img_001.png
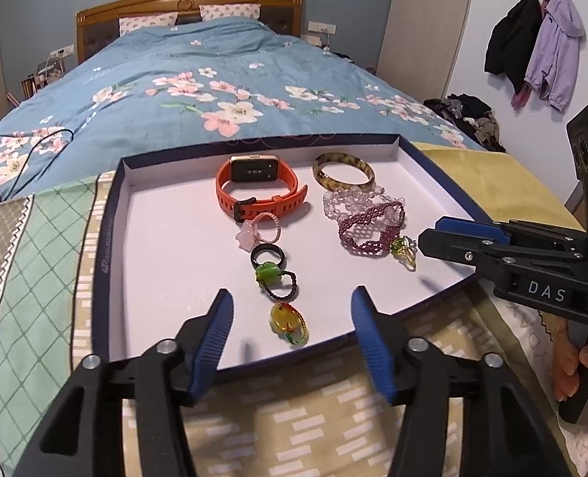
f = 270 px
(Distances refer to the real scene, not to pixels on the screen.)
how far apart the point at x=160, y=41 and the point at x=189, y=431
185.9cm.
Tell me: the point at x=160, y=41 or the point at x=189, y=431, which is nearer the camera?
The point at x=189, y=431.
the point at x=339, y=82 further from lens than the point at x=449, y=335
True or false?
True.
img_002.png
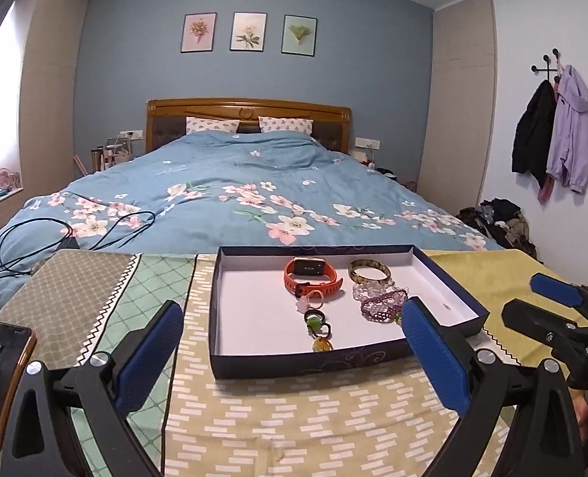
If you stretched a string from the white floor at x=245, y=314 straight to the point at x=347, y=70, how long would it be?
249.1cm.
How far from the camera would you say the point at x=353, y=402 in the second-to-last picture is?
12.4cm.
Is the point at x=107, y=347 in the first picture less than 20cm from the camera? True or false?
True.
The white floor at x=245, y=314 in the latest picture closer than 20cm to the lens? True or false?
False.
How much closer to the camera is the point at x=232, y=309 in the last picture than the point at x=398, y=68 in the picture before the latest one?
165.5cm.
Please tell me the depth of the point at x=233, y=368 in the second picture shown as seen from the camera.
19.5cm.
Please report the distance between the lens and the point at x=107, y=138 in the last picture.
203.9cm.
